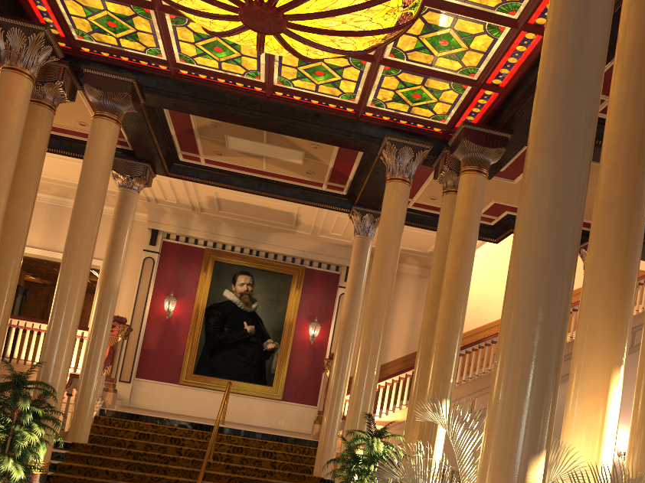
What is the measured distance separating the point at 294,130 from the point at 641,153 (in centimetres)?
602

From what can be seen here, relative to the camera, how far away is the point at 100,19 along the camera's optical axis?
8.63 metres

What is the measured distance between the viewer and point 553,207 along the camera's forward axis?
3433 mm

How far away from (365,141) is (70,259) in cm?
422

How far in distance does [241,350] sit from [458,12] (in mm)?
11265

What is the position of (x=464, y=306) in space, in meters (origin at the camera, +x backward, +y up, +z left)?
(-8.24, -0.80, -1.79)

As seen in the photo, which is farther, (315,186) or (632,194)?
(315,186)

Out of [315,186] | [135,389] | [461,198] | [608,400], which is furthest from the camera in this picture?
[135,389]

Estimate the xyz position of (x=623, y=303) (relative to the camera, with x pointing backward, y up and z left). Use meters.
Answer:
(-4.22, -0.39, -1.96)

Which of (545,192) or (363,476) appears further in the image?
(363,476)

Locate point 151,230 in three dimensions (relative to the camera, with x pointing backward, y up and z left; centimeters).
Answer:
(-1704, 21, 420)

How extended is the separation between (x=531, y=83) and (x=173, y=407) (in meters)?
11.7

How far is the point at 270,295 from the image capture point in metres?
17.0

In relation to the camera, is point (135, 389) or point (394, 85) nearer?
point (394, 85)

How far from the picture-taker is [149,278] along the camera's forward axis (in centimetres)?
1674

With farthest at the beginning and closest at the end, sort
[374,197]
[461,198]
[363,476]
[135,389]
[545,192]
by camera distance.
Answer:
[135,389] > [374,197] > [461,198] > [363,476] > [545,192]

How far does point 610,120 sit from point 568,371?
10.2 metres

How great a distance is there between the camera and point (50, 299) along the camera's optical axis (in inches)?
865

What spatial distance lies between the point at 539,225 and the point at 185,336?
46.3ft

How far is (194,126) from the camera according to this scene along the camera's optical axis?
11.1 meters

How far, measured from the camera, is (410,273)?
1775 cm

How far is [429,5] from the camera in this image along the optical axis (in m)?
7.02

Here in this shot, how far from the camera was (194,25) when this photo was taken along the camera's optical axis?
834cm
